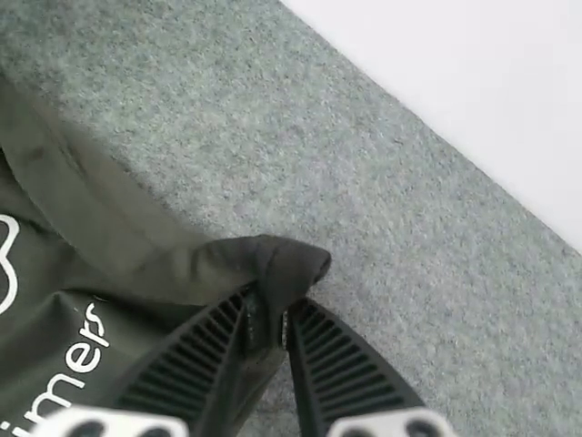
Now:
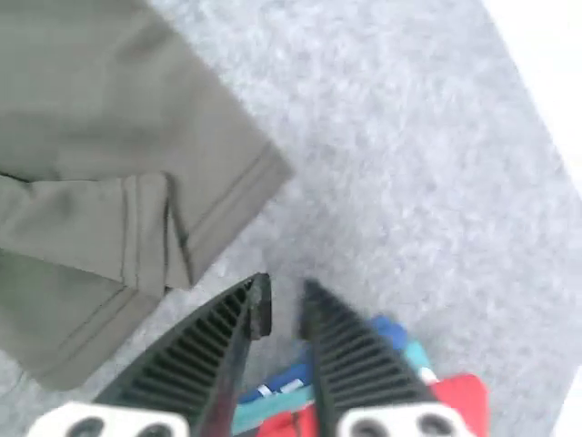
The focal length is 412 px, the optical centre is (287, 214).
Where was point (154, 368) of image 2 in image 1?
on the gripper
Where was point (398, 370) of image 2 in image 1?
on the gripper
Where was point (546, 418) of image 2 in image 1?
out of view
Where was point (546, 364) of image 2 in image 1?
out of view
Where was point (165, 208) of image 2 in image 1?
hidden
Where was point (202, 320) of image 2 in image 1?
on the gripper
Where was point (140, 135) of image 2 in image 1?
hidden
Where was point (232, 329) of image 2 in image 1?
on the gripper
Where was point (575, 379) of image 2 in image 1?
out of view
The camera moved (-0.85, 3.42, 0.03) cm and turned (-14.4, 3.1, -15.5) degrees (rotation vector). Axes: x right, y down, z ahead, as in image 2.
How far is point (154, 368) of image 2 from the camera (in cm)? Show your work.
In image 1: it moves with the camera, so can't triangulate
Depth by eye ≈ 8.7 cm
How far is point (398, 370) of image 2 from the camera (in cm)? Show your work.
In image 1: it moves with the camera, so can't triangulate
Depth by eye ≈ 8.9 cm
